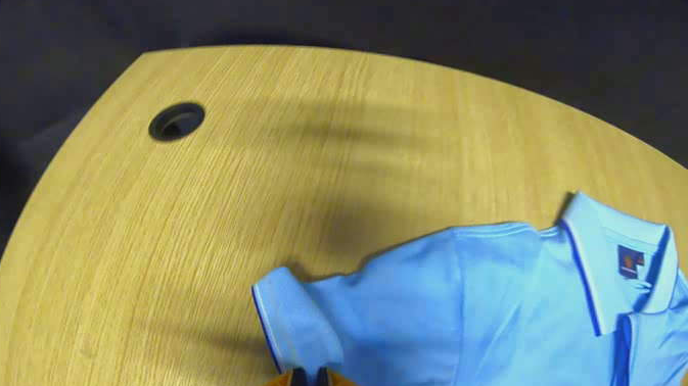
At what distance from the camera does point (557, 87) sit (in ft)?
1.002

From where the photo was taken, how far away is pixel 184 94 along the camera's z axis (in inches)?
12.18

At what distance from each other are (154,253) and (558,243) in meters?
0.301

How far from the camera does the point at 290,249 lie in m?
0.217

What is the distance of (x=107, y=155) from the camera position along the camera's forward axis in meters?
0.263

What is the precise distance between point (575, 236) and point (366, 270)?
0.550 feet

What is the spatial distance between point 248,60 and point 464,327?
0.360 m

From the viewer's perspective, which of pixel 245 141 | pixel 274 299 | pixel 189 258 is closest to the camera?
pixel 274 299

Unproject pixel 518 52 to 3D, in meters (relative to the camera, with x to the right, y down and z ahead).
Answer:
(0.187, -0.179, 0.284)

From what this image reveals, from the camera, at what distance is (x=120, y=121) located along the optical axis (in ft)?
0.953

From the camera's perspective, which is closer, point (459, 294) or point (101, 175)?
point (459, 294)

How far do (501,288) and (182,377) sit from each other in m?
0.216

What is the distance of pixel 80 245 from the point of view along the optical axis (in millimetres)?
208

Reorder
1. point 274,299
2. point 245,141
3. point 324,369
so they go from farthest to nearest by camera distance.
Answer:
point 245,141 → point 274,299 → point 324,369

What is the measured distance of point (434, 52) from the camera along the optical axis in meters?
0.320

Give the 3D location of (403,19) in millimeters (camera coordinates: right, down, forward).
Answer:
(64, -204, 288)

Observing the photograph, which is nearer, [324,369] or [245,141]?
[324,369]

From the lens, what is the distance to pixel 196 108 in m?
0.294

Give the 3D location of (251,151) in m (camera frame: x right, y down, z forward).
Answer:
(-0.075, -0.041, 0.265)

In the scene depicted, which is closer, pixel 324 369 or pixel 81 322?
pixel 324 369

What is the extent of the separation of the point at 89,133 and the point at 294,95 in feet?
0.774

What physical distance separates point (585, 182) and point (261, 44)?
0.394m

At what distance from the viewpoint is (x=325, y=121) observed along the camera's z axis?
0.940 feet
